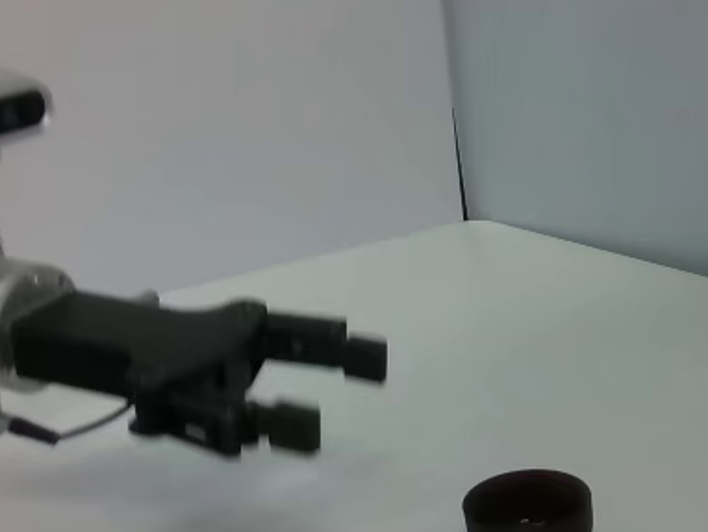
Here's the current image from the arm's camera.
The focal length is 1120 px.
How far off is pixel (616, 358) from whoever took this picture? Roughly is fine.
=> Around 25 inches
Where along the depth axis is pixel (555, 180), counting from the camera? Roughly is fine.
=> Around 36 inches
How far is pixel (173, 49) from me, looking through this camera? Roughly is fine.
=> Around 35 inches
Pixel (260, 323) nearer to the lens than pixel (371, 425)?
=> Yes
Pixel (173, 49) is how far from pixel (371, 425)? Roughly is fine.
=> Around 16 inches
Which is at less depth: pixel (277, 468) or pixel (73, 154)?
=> Pixel (277, 468)
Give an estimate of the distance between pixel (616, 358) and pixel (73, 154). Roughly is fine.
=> Around 18 inches
